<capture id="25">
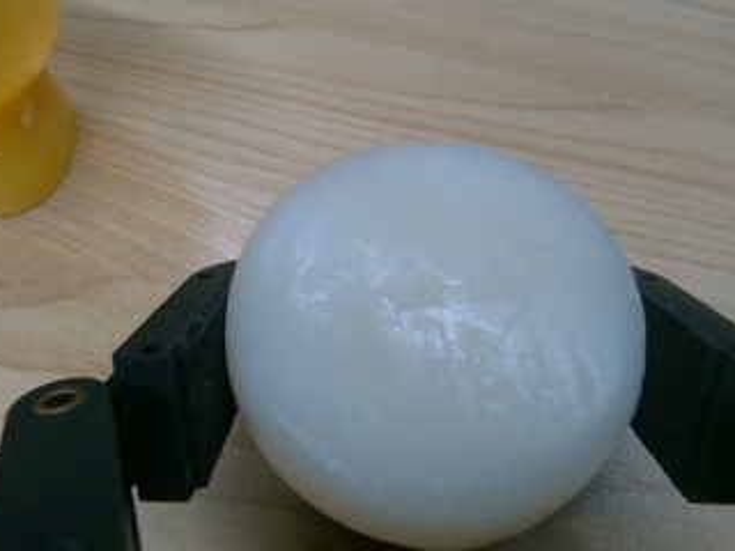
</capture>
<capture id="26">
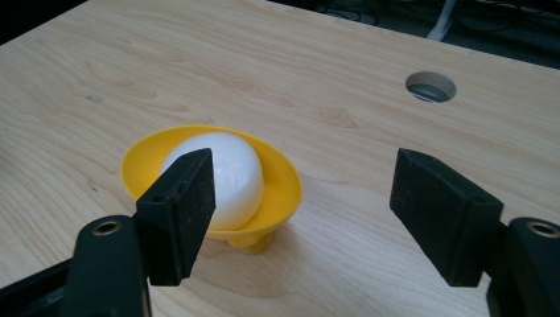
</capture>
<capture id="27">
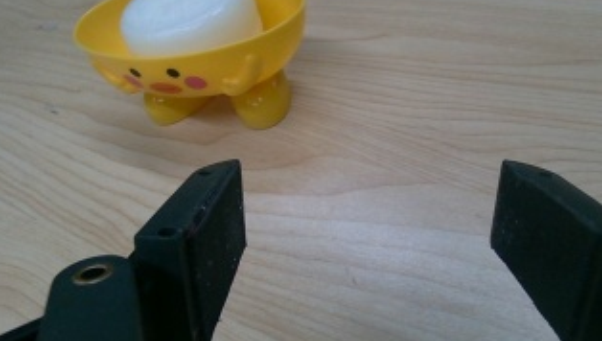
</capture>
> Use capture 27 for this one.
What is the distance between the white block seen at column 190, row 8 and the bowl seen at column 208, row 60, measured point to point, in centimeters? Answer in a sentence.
A straight line from the white block seen at column 190, row 8 to the bowl seen at column 208, row 60 would be 3.0 cm long.
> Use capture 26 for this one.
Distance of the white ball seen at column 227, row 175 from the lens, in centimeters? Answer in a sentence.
The z-distance from the camera to the white ball seen at column 227, row 175 is 17.3 cm.
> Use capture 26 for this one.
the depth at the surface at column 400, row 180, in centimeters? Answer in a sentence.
Relative to the camera, the surface at column 400, row 180 sits at a depth of 9.8 cm.
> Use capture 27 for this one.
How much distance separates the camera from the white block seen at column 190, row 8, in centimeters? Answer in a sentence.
The white block seen at column 190, row 8 appears at a camera distance of 19.2 cm.
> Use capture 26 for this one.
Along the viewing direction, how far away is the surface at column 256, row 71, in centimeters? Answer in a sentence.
The camera is separated from the surface at column 256, row 71 by 33.5 cm.
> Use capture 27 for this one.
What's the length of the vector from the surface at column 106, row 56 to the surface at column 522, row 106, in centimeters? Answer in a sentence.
From the surface at column 106, row 56 to the surface at column 522, row 106 it is 19.5 cm.
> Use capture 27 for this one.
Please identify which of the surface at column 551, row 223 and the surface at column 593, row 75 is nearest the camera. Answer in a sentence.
Comparing the surface at column 551, row 223 with the surface at column 593, row 75, the nearer to the camera is the surface at column 551, row 223.
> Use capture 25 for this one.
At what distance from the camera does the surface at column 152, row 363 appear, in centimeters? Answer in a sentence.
From the lens, the surface at column 152, row 363 is about 6.6 cm away.
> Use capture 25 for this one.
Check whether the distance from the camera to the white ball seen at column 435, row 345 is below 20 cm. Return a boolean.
True
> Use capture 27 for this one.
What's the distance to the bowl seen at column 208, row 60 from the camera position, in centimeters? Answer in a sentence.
The estimated depth of the bowl seen at column 208, row 60 from the camera is 18.1 cm.
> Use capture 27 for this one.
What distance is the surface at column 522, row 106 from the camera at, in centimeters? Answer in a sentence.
Looking through the camera, the surface at column 522, row 106 is about 19.0 cm away.
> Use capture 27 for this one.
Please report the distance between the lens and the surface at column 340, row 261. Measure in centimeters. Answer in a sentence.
From where the picture was taken, the surface at column 340, row 261 is about 16.6 cm away.
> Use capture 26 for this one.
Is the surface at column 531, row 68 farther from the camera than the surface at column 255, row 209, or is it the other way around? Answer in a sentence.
Of the surface at column 531, row 68 and the surface at column 255, row 209, the one with the larger depth is the surface at column 531, row 68.
